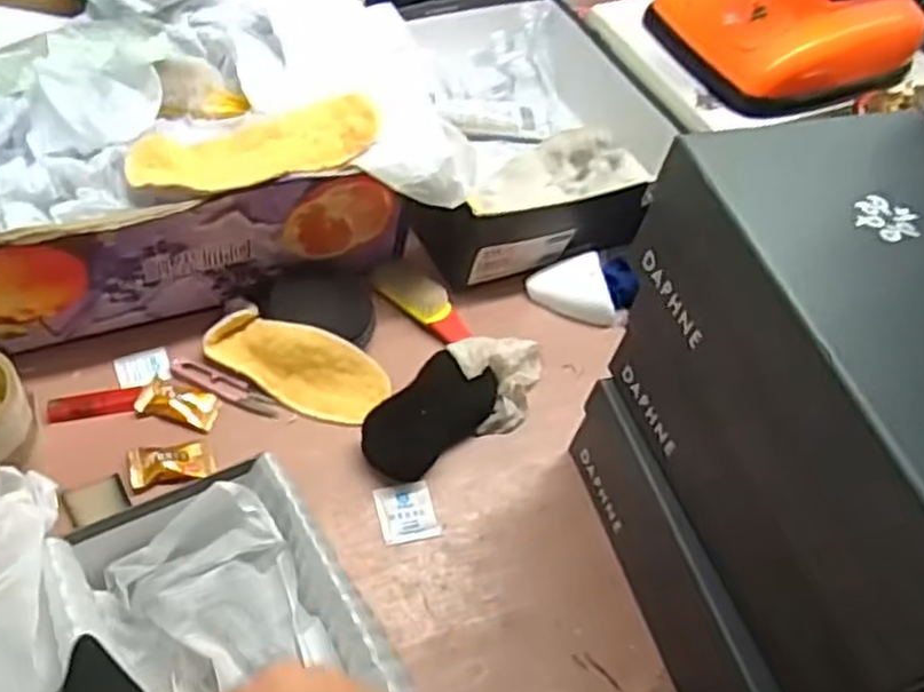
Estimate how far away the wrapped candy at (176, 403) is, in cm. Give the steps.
Edge pixels: (139, 393), (217, 415)
Real size across the line of sight: about 6.9 cm
Size in the image = sqrt((217 - 139)^2 + (415 - 393)^2) = 81 px
Focal length: about 830 px
Depth = focal length * real size / size in the image = 830 * 6.9 / 81 = 70.7 cm
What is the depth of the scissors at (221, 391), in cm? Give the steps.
Edge pixels: (171, 365), (283, 412)
Real size across the line of sight: about 10.4 cm
Size in the image = sqrt((283 - 171)^2 + (412 - 365)^2) = 121 px
Depth = focal length * real size / size in the image = 830 * 10.4 / 121 = 71.3 cm
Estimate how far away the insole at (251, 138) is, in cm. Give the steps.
Edge pixels: (125, 177), (380, 123)
Real size across the line of sight: about 20.2 cm
Size in the image = sqrt((380 - 125)^2 + (177 - 123)^2) = 261 px
Depth = focal length * real size / size in the image = 830 * 20.2 / 261 = 64.2 cm
